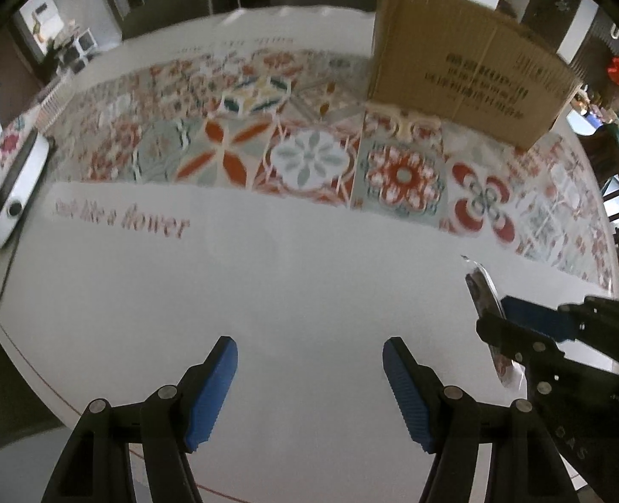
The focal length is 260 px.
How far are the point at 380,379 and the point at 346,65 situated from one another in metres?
0.386

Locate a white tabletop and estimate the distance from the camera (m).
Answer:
[295,282], 0.197 m

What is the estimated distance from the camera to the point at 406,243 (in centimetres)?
20.6

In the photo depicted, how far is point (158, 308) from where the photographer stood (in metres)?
0.192

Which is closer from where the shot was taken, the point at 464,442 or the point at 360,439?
the point at 464,442

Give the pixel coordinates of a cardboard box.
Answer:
(466, 65)

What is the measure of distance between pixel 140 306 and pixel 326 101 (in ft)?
0.950

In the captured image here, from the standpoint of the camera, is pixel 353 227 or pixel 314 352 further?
pixel 353 227

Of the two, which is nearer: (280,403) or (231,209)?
(280,403)

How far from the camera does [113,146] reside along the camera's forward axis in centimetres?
27.1

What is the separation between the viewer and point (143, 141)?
0.266 meters

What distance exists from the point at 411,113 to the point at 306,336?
0.886ft

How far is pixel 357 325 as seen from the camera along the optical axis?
0.184 metres

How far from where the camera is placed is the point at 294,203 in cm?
22.1

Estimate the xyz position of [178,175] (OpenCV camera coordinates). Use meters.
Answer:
(-0.134, -0.081, 0.239)

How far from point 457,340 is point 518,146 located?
0.285 meters

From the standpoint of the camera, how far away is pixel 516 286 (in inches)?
7.44

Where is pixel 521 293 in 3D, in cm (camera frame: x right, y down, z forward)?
(20.2, 3.4, 18.6)

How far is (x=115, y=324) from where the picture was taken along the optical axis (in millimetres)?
187
